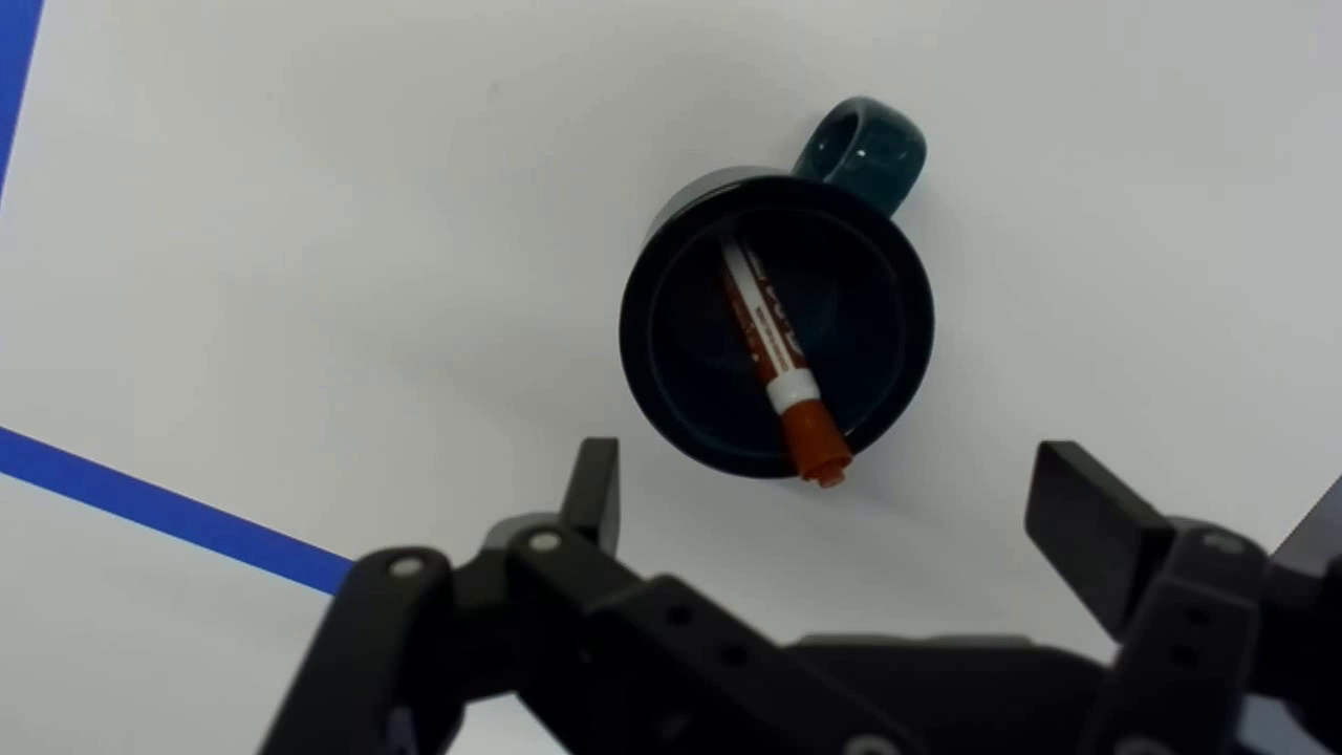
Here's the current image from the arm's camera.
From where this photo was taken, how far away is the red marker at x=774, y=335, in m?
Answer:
Roughly 0.269 m
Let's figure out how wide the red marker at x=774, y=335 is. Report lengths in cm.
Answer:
Roughly 1.7 cm
